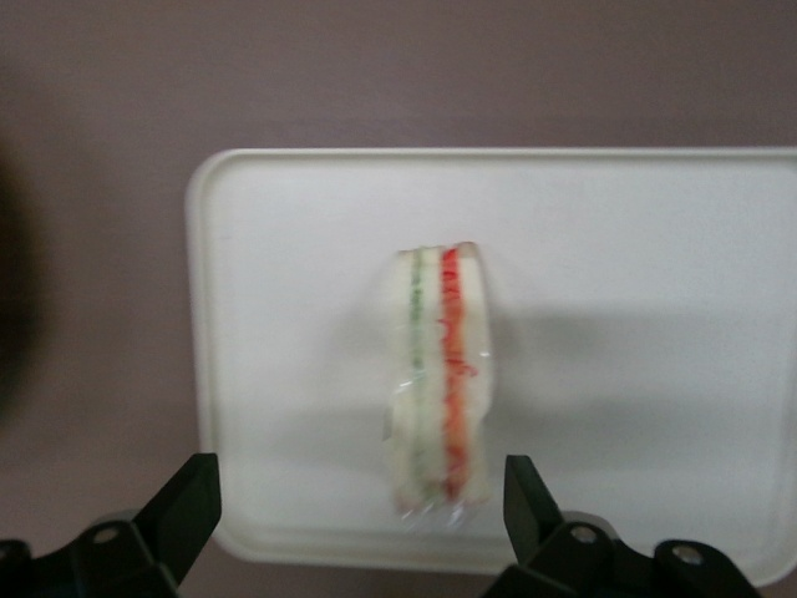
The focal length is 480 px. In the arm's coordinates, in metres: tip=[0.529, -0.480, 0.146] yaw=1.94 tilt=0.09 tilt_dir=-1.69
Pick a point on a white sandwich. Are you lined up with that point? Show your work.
White sandwich: at (438, 381)
Where the gripper would land: (392, 379)
Offset right in the picture ≈ 0.025 m
Offset up in the picture ≈ 0.001 m
Picture right, in the arm's axes = (cos(yaw), sin(yaw)) = (cos(1.94), sin(1.94)) = (-0.361, 0.933)
Picture up, in the arm's axes = (-sin(yaw), cos(yaw)) = (-0.933, -0.361)
Move = offset right × picture right + offset up × picture up = 0.025 × (-0.361, 0.933) + 0.001 × (-0.933, -0.361) = (-0.010, 0.023) m
Target = tip + move = (0.529, -0.480) + (-0.010, 0.023) = (0.519, -0.457) m
Length of the move = √((-0.010)² + 0.023²) = 0.025 m
Lined up (within 0.02 m)? 0.025 ≥ 0.02, so no
